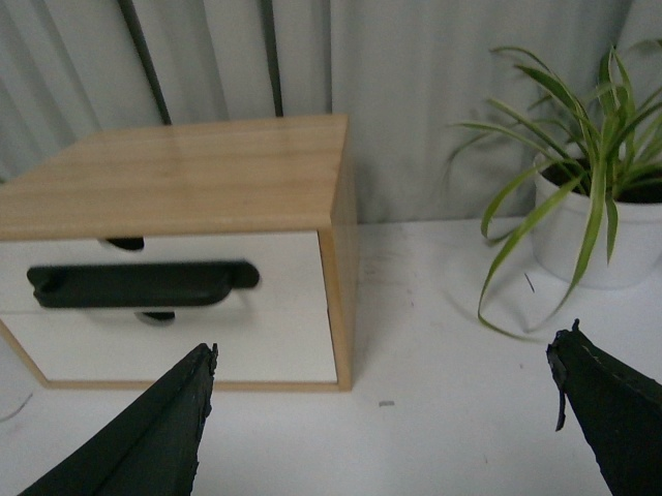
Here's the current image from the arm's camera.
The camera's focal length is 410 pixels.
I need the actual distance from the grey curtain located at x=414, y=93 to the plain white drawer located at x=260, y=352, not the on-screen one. Approximately 39.8 cm.
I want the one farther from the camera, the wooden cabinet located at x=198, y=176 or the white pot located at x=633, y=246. The white pot, it's more distant.
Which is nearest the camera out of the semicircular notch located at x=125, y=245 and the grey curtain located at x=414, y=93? It's the semicircular notch.
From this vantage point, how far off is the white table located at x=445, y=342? The camera is 48.0 cm from the white table located at x=445, y=342.
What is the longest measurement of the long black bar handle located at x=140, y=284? Roughly 18.8 cm.
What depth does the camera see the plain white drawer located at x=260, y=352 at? Close to 40.5 cm.
